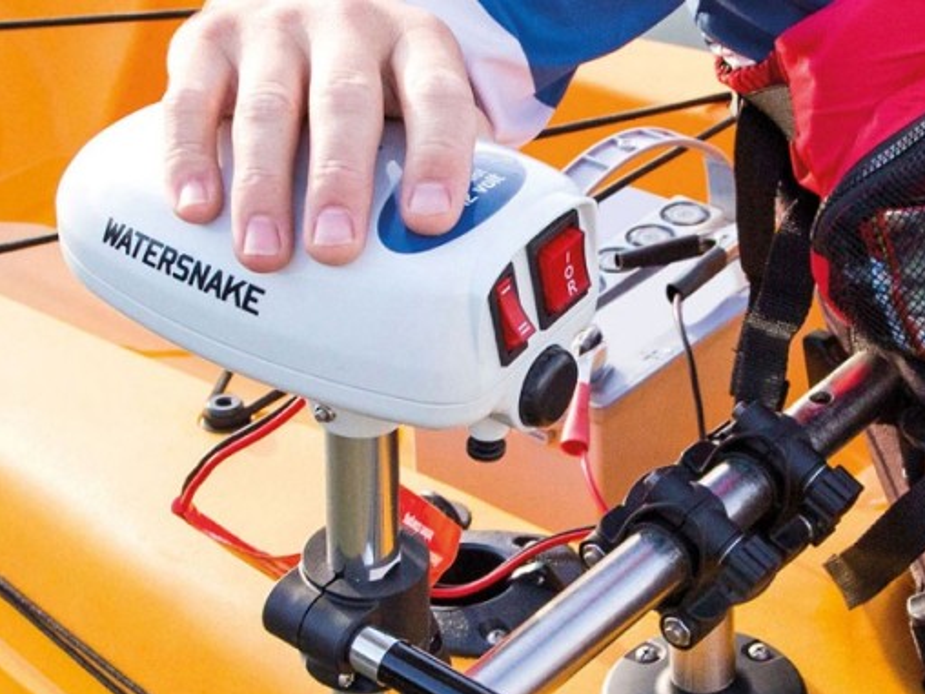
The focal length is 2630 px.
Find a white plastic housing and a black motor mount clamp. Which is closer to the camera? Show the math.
White plastic housing: pixel (321, 310), depth ≈ 91.5 cm
Black motor mount clamp: pixel (711, 525), depth ≈ 111.8 cm
Comparison: 91.5 < 111.8
Closer: white plastic housing
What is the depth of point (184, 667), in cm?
133.5
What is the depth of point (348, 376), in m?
0.919
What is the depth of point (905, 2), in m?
1.157
